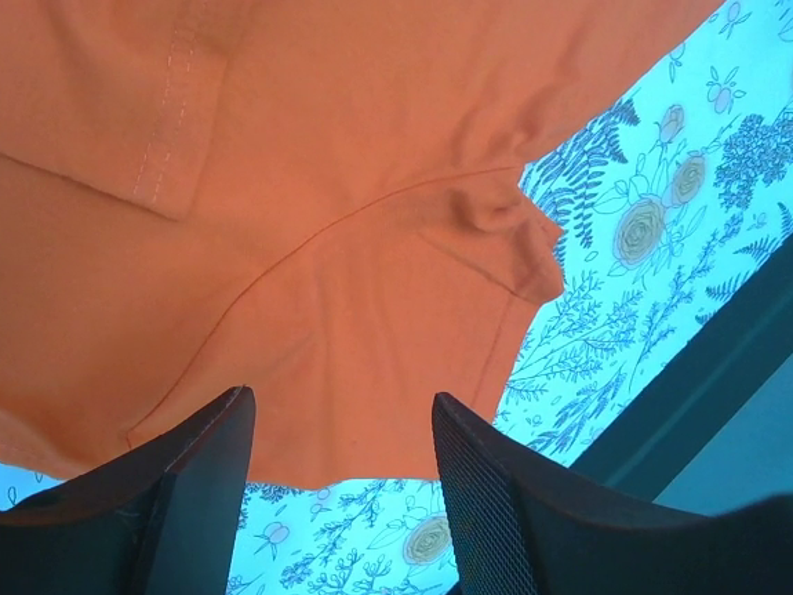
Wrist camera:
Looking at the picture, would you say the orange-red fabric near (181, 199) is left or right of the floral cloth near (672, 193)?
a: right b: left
b
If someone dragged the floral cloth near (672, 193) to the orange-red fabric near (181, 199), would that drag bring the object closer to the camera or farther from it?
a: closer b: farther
a
